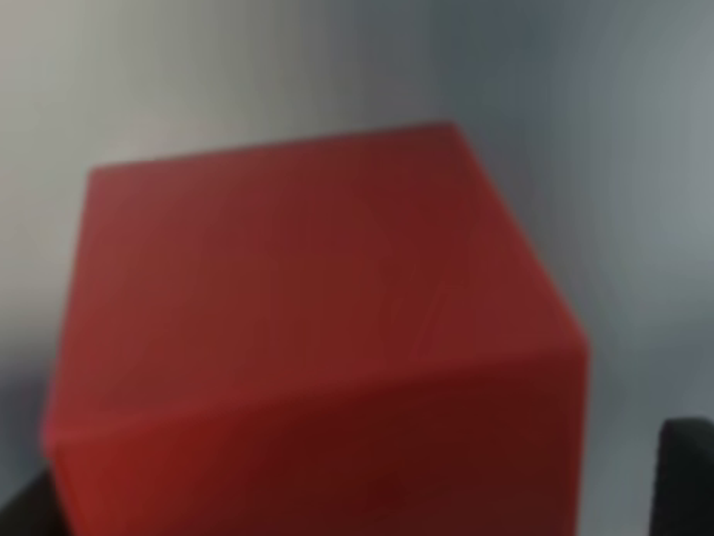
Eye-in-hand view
The camera is separated from the surface at [282, 390] by 73 mm.
By my estimate, the surface at [289, 48] is 84 mm from the camera.
The distance from the camera to the surface at [11, 125] is 82 mm.
A straight line from the surface at [200, 427] to the surface at [282, 390] would be 7 mm long.
The surface at [479, 2] appears at a camera distance of 87 mm.
